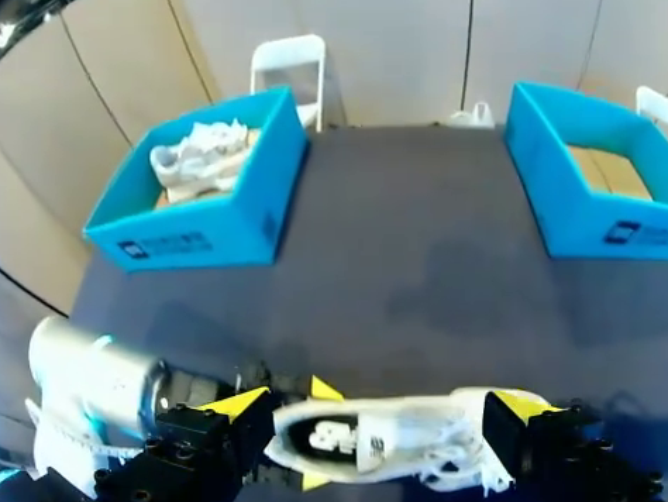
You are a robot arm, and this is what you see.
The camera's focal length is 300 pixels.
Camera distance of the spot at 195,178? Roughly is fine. 53 centimetres
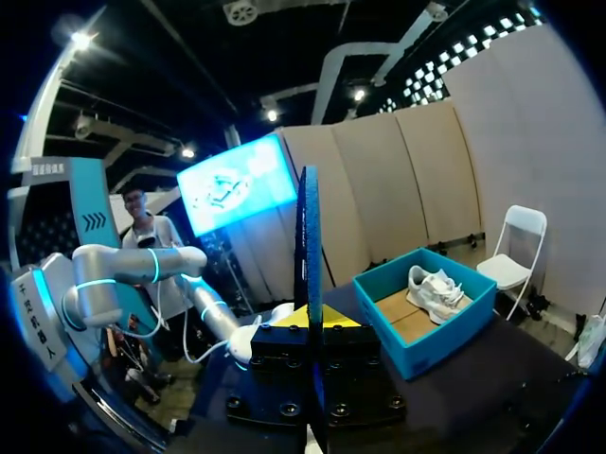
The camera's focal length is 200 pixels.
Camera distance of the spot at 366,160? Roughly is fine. 214 centimetres
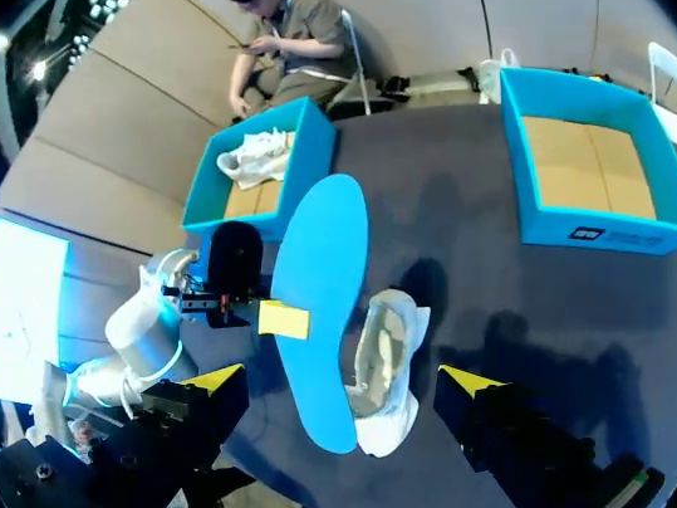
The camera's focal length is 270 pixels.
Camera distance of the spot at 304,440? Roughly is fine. 46 centimetres
